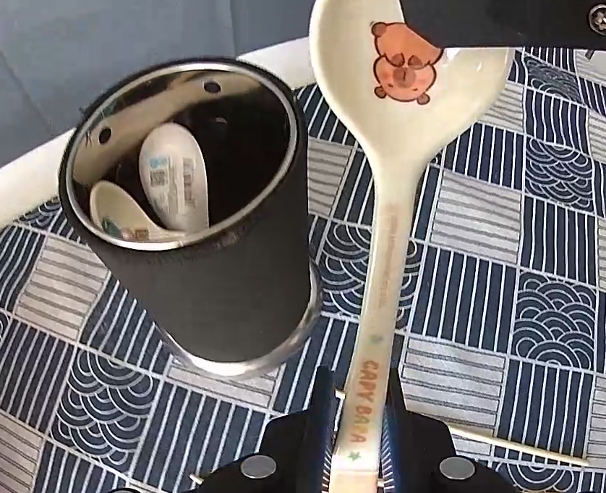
How far apart are the point at (191,217) and the point at (19,184) in real space, point to point, in centimeters? Roughly is fine. about 28 cm
What's the distance between the point at (521,454) and the point at (200,331), in centimeters? Roughly is fine. about 22 cm
Need depth of the point at (191,217) from the camera. Use centimeters. Roughly is fine. about 22 cm
What's the camera depth reading for the point at (411,278), in centimeters? Roughly is fine. about 31 cm
Camera distance of the point at (500,468), in centimeters? Roughly is fine. about 24 cm
When you look at this picture and think about how far things are from the camera, which would you say is nearer, the point at (19,184) or the point at (200,331)? the point at (200,331)
